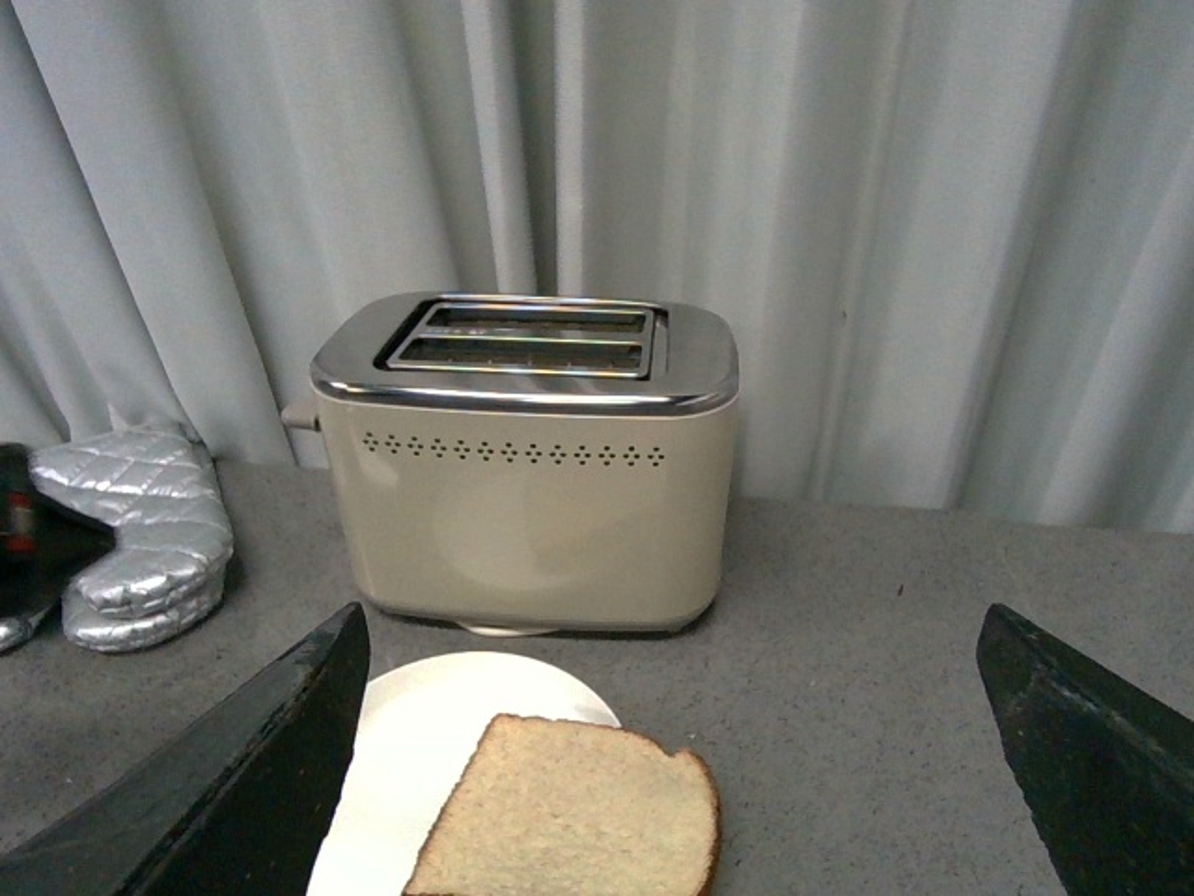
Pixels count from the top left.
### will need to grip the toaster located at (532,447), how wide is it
0.236 metres

